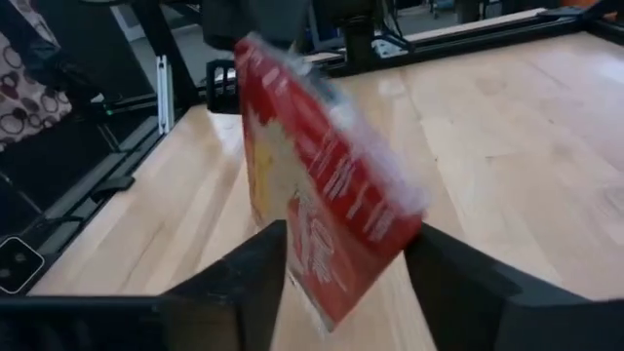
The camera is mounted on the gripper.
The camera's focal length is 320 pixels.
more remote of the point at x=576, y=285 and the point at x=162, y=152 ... the point at x=162, y=152
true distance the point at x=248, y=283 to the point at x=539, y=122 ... 39 centimetres
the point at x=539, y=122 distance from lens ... 34 centimetres
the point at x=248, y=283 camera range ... 6 centimetres
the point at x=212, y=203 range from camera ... 36 centimetres
